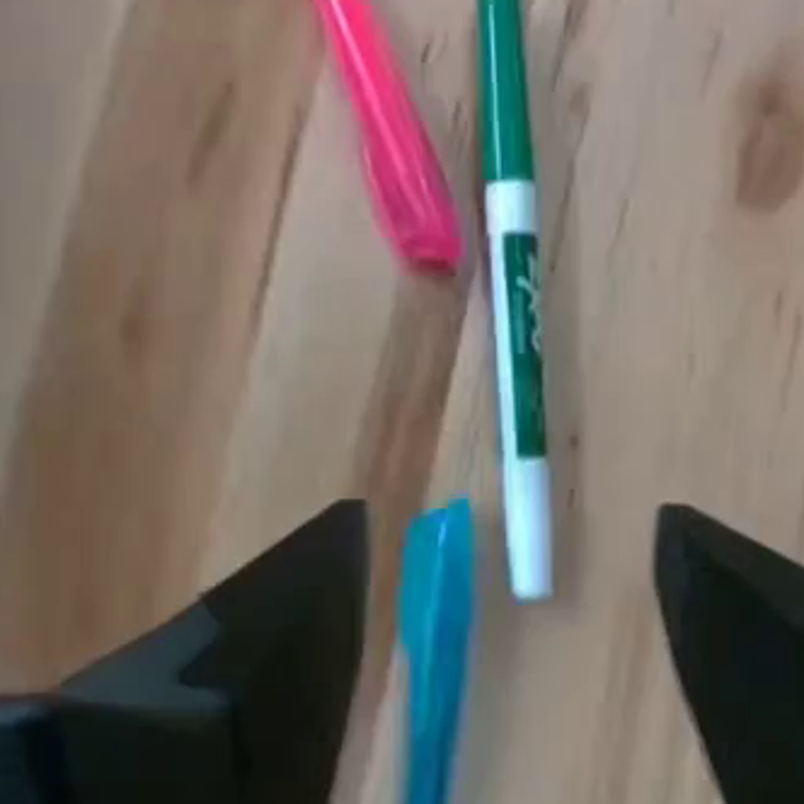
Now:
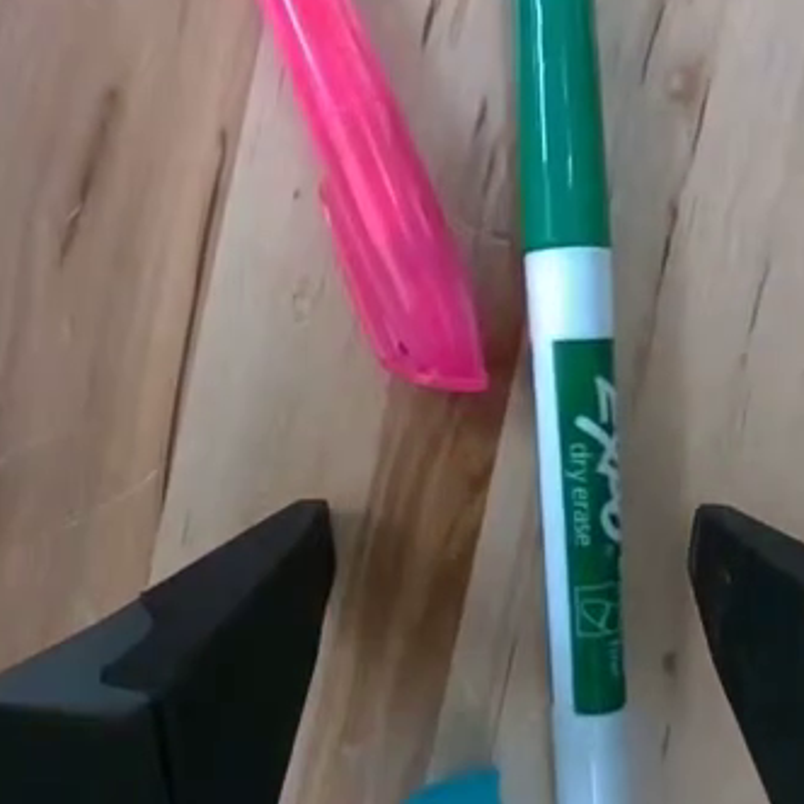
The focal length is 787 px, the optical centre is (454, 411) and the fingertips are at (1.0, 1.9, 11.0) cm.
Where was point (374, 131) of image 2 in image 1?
[396, 104]
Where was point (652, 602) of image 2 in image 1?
[561, 403]
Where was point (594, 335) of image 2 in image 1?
[526, 230]
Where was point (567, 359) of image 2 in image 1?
[511, 245]
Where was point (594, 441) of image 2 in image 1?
[527, 292]
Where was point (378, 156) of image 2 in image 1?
[399, 120]
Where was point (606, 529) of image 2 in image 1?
[534, 345]
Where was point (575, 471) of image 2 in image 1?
[515, 309]
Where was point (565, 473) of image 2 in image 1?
[510, 310]
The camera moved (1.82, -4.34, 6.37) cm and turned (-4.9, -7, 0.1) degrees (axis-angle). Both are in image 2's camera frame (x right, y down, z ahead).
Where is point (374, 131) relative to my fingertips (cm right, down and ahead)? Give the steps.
Same point in image 1: (396, 104)
Lens distortion: small
Without the rotation = (396, 104) rotated by (4.9, 7, -0.1) degrees = (491, 24)
Parallax in x = 491 - 374 = 117 px
Pixels from centre = 491 - 454 = 37 px
Depth = (focal length * move right - pixels from centre * move ahead) / parallax = (787 * 1.82 - 37 * 6.37) / 117 = (1432.34 - 235.69) / 117 = 1196.65 / 117 = 10.2 cm
Right of the camera = (x - centre x) * depth / focal length = (374 - 454) * 10.2 / 787 = -1.0 cm
Down from the camera = (y - centre y) * depth / focal length = (131 - 411) * 10.2 / 787 = -3.6 cm
Offset = (right, down, depth) - fingertips = (-1.0, -3.6, 10.2) - (1.0, 1.9, 11.0) = (-2.0, -5.5, -0.8) cm
Between the fingers? no
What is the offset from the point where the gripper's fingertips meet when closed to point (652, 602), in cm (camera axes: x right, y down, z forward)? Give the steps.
Same point in image 1: (561, 403)
Lens distortion: small
Without the rotation = (561, 403) rotated by (4.9, 7, -0.1) degrees = (662, 334)
Parallax in y = 334 - 602 = -268 px
Pixels from centre = 334 - 411 = -77 px
Depth = (focal length * move down - pixels from centre * move ahead) / parallax = (787 * (-4.34) - (-77) * 6.37) / (-268) = (-3415.58 - (-490.49)) / (-268) = -2925.09 / (-268) = 10.9 cm
Right of the camera = (x - centre x) * depth / focal length = (652 - 454) * 10.9 / 787 = 2.7 cm
Down from the camera = (y - centre y) * depth / focal length = (602 - 411) * 10.9 / 787 = 2.6 cm
Offset = (right, down, depth) - fingertips = (2.7, 2.6, 10.9) - (1.0, 1.9, 11.0) = (1.7, 0.7, -0.1) cm
Between the fingers? yes
